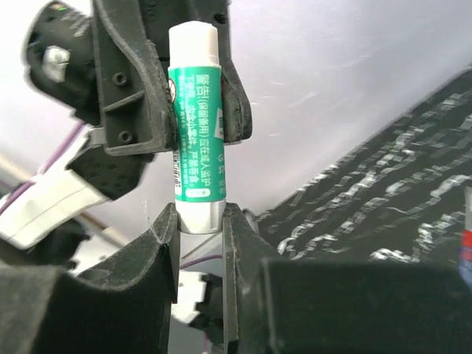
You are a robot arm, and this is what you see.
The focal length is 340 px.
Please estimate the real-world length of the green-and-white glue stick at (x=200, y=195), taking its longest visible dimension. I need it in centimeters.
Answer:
7.4cm
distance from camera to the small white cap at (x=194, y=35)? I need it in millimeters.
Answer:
117mm
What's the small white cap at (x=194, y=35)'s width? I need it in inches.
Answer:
0.7in
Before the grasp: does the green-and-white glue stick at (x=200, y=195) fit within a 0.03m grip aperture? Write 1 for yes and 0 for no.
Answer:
1
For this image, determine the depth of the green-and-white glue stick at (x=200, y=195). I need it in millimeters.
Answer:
121mm
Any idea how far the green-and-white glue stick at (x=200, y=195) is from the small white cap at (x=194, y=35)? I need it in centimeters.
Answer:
5.5cm
